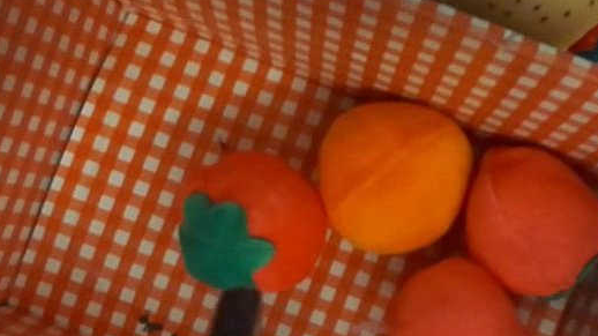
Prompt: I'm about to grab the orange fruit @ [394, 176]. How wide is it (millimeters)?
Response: 55 millimeters.

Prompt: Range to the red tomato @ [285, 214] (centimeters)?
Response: 29.5 centimeters.

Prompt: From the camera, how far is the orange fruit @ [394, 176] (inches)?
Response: 11.9 inches.

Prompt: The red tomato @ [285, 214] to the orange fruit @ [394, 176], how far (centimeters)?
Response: 4.1 centimeters.

